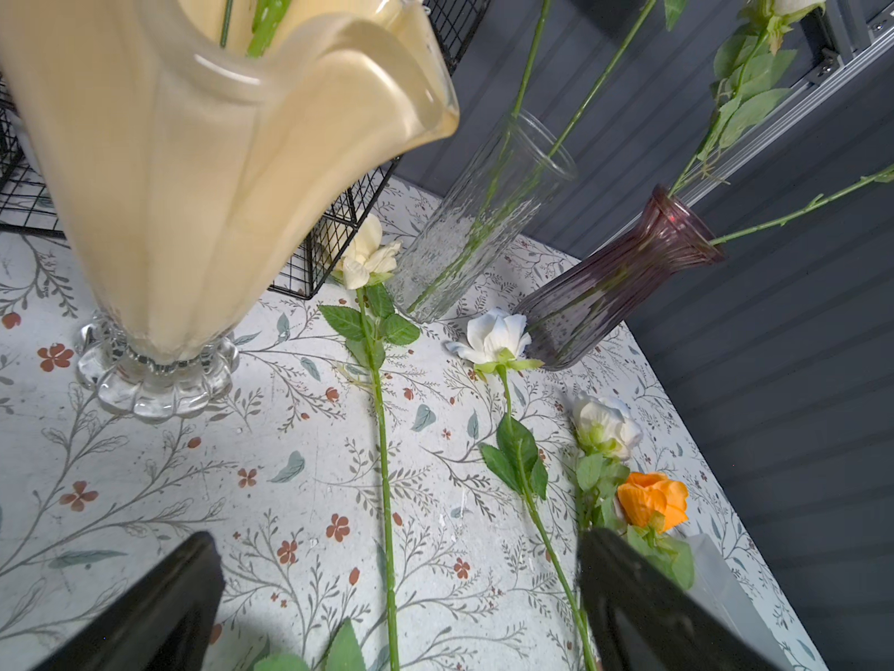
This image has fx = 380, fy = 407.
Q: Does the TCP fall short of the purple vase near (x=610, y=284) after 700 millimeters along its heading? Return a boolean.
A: False
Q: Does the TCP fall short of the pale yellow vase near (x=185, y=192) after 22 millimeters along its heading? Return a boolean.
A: True
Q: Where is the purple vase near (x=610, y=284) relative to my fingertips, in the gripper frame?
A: In the end effector's own frame, reaching the purple vase near (x=610, y=284) takes a move of 24.1 centimeters to the right, 5.5 centimeters down and 33.8 centimeters forward.
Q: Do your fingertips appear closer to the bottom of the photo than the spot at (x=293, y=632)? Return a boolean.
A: False.
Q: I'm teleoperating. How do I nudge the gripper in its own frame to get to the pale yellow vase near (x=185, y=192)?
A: You'd move 6.3 centimeters to the left, 7.3 centimeters up and 5.6 centimeters forward.
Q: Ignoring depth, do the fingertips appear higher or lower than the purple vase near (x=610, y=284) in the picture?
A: The fingertips are lower in the picture.
